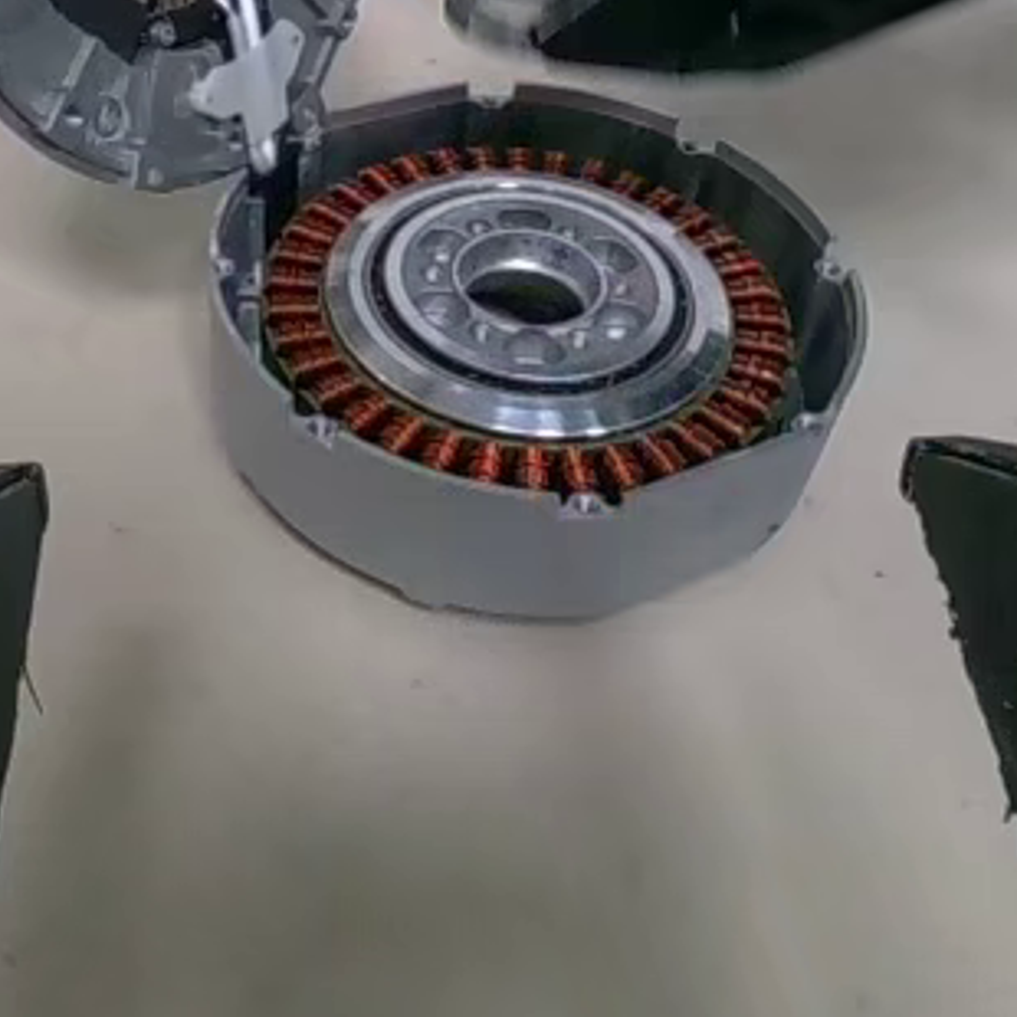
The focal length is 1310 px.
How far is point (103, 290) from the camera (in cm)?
20.6
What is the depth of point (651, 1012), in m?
0.134
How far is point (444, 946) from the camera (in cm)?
13.7
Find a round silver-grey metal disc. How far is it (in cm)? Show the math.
Location: (533, 306)
Opposite edges: (326, 308), (729, 308)
Apparent size = 729 − 326 = 403 px
True size ≈ 5.4 cm
Depth = focal length × true size / apparent size = 1310 × 5.4 / 403 = 17.6 cm
